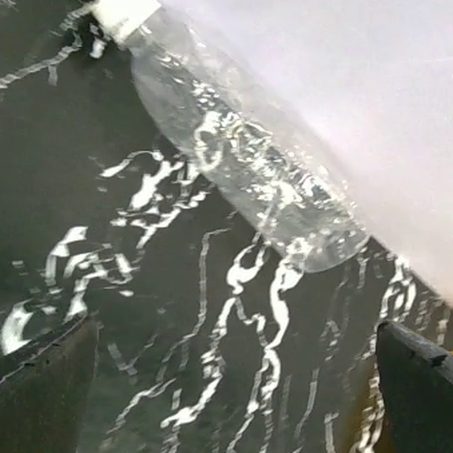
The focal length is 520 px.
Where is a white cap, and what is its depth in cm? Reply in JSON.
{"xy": [126, 4], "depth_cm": 27.2}
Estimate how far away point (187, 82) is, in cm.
30.9
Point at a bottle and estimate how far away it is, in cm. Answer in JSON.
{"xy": [245, 142], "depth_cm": 34.7}
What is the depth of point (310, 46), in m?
0.28
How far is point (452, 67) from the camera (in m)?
0.26
